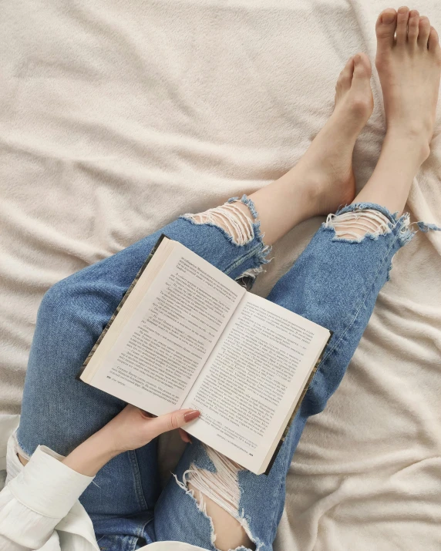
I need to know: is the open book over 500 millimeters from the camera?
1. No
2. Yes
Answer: 2.
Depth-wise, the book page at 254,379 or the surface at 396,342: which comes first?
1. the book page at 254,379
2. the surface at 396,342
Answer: 1.
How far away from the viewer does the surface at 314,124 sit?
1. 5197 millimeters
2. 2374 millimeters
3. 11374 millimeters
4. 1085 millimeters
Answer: 4.
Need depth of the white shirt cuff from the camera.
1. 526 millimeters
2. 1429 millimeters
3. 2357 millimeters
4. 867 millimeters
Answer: 4.
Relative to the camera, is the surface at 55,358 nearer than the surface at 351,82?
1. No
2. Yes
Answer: 2.
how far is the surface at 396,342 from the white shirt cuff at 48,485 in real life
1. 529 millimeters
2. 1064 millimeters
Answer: 1.
